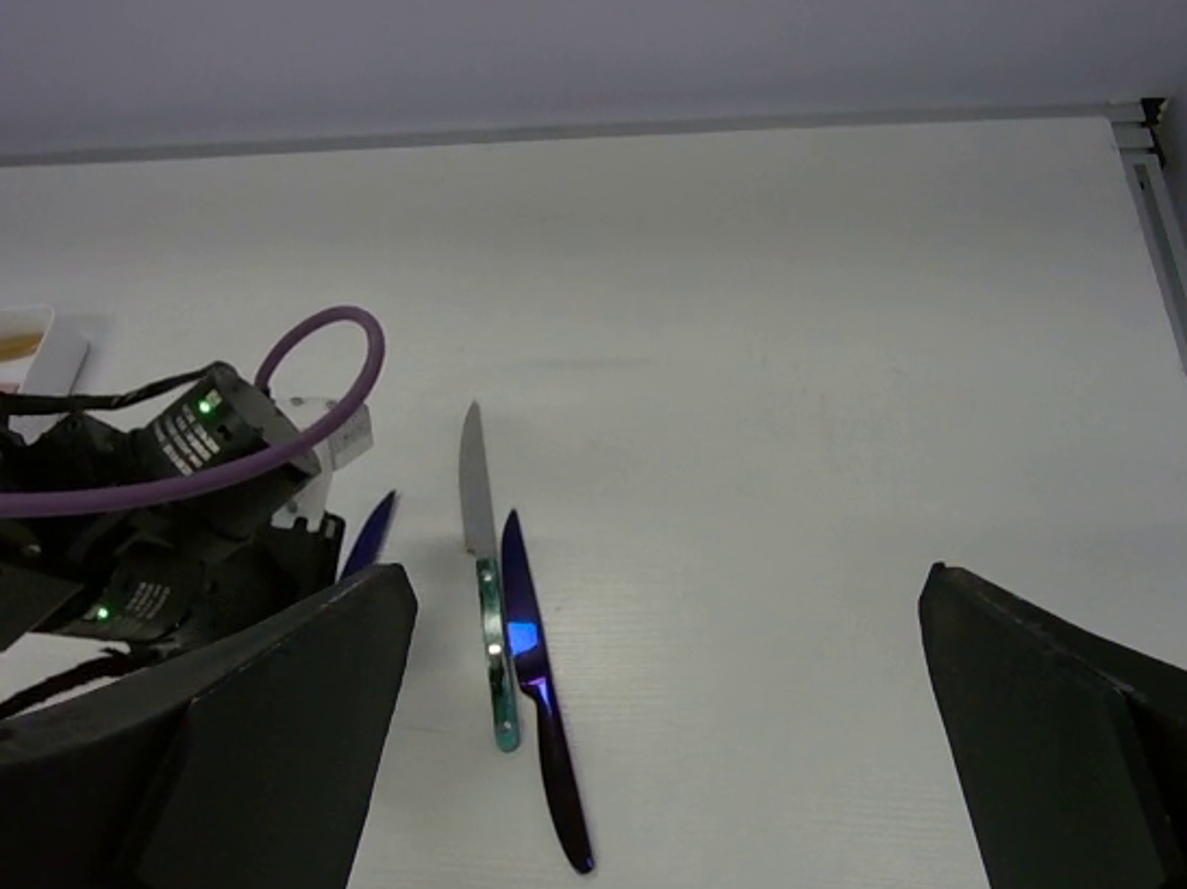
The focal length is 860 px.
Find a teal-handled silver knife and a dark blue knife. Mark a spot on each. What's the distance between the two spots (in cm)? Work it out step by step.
Teal-handled silver knife: at (488, 598), depth: about 50.4 cm
Dark blue knife: at (540, 705), depth: about 47.0 cm
Offset in the image plane: about 6.4 cm
Depth offset = 50.4 - 47.0 = 3.4 cm
Straight-line distance = sqrt(offset in the image plane^2 + depth offset^2) = sqrt(6.4^2 + 3.4^2) = 7.2 cm
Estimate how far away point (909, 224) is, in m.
0.62
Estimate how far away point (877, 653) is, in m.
0.47
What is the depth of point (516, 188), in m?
0.68
